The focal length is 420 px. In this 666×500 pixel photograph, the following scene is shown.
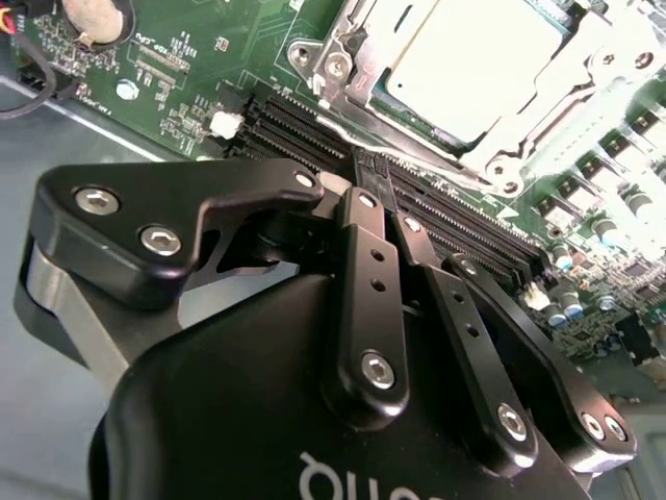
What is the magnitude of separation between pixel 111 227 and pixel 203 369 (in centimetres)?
3.0

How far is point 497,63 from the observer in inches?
5.10

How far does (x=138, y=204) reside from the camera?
78 mm

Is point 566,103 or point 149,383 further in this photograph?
point 566,103

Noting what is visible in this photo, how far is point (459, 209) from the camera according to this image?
0.565 feet

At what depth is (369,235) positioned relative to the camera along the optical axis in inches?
4.15

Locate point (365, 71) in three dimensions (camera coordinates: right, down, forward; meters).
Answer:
(0.012, -0.058, 0.136)

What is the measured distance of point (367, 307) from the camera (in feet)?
0.266

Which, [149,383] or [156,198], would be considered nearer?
[149,383]

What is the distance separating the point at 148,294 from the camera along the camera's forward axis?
72 mm

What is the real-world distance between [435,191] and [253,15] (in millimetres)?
93

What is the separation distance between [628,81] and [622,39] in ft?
0.053

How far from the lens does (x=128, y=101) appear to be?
0.162 m

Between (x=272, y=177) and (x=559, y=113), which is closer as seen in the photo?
(x=272, y=177)

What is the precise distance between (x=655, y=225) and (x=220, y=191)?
0.576ft

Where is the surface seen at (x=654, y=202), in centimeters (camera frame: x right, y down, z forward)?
(12.3, -1.7, 15.5)

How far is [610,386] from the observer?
0.211 meters
